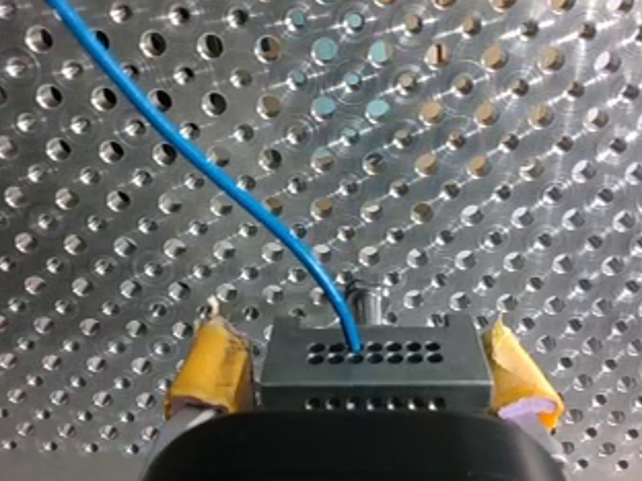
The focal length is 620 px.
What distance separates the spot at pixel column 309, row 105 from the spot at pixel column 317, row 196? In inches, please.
Approx. 1.4 in
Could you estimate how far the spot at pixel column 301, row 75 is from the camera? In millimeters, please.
Approx. 228 mm
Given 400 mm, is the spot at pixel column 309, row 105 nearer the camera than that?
Yep
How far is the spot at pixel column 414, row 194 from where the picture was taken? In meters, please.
Approx. 0.244 m
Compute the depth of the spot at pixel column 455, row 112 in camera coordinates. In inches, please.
Approx. 9.0 in
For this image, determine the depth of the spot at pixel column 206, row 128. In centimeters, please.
Approx. 23.6 cm
